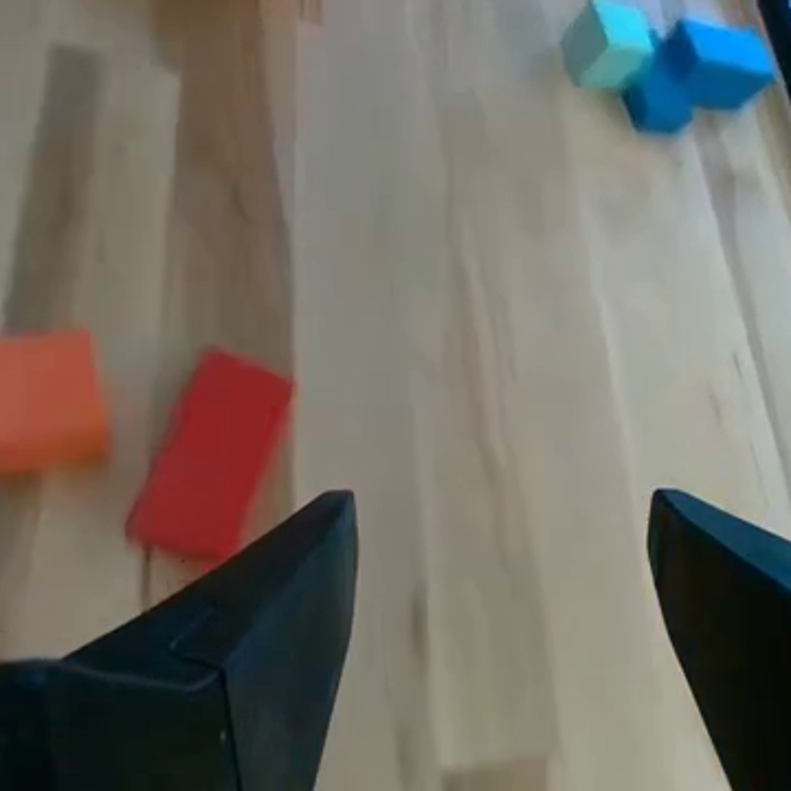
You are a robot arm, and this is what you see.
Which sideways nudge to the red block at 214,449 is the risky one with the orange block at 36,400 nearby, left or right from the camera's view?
left
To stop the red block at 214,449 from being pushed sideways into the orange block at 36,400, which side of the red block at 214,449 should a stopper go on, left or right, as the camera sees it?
left
